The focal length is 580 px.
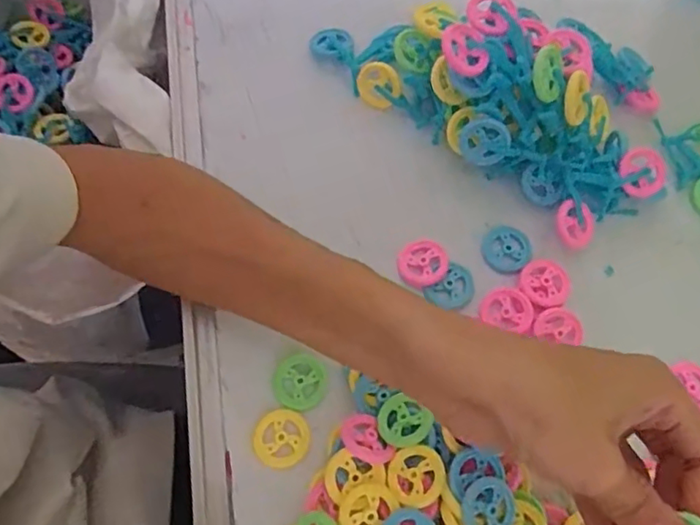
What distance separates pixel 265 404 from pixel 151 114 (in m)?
0.195

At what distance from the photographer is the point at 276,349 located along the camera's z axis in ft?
1.076

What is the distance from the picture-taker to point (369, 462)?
290mm

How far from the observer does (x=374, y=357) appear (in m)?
0.246

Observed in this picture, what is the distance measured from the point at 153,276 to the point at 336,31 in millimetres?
215

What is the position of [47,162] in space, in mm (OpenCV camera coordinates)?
(-146, -48, 290)

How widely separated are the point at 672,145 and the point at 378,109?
0.197 meters

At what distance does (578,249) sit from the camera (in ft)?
1.140

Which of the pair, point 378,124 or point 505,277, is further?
point 378,124

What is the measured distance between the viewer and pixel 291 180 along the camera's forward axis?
0.401 metres

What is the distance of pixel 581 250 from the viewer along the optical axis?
0.347 m

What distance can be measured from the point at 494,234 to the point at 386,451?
0.480ft

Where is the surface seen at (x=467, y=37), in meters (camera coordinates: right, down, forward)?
(0.064, -0.123, 0.312)

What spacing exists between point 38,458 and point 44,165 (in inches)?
6.96

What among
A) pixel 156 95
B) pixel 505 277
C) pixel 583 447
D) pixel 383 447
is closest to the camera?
pixel 583 447

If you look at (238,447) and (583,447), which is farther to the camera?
(238,447)

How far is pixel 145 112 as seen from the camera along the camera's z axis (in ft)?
1.217

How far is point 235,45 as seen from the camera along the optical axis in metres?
0.415

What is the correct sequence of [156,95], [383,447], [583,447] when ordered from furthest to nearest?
[156,95], [383,447], [583,447]

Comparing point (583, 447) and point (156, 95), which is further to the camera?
point (156, 95)

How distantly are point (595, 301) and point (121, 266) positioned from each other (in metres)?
0.271

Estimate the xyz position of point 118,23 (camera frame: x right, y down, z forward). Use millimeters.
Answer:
(-155, -160, 399)

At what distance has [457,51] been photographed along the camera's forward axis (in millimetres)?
308
